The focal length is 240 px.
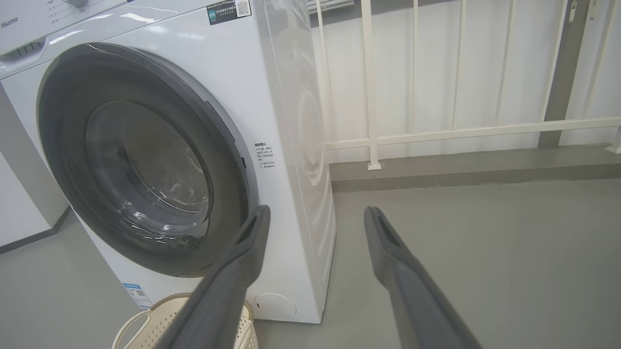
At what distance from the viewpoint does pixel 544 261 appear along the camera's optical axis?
0.677 metres

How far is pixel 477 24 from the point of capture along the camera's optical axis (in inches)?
40.61

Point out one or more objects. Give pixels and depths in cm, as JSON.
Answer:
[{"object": "washing machine", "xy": [286, 121], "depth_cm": 41.8}, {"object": "cream basket", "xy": [160, 320], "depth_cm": 59.5}, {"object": "white railing", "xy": [436, 131], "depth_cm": 126.8}]

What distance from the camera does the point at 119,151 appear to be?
52.3 centimetres

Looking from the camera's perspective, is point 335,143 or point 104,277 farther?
point 335,143

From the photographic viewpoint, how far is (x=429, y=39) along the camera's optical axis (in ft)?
3.607

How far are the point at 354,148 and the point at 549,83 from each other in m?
0.964

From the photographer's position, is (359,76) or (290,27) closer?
(290,27)

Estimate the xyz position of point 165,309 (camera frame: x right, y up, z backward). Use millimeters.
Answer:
(-371, -300, -605)

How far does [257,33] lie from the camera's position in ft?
1.095

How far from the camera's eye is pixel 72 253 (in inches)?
46.33

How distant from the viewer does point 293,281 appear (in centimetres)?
54.6

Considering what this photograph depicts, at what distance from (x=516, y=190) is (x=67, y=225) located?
257.7 cm

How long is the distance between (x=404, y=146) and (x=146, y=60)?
4.325 feet

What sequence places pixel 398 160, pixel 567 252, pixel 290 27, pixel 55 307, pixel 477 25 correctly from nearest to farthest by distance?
pixel 290 27 → pixel 567 252 → pixel 55 307 → pixel 477 25 → pixel 398 160

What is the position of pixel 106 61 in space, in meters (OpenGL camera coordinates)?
(-0.305, 0.199, -0.347)

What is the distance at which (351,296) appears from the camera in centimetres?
69.1

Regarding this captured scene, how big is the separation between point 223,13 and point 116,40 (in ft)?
0.645
